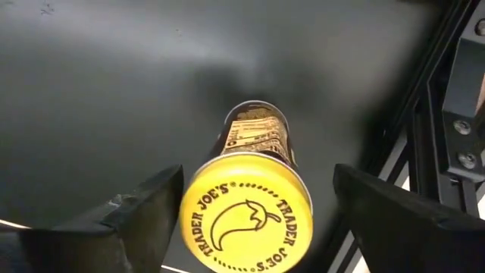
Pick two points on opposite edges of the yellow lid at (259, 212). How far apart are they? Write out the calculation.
Actual size: about 4.6 cm
Edge pixels: (179, 212), (311, 213)
Size in pixels = sqrt((311 - 179)^2 + (213 - 212)^2) = 132 px
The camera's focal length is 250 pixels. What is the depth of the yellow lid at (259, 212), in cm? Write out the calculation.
Depth = focal length * actual size / size in pixels = 250 * 4.6 / 132 = 8.7 cm
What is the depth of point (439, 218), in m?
0.06
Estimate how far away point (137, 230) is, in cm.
6.7
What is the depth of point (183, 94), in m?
0.19
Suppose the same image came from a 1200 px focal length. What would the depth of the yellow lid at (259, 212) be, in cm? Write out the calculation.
Depth = focal length * actual size / size in pixels = 1200 * 4.6 / 132 = 41.8 cm
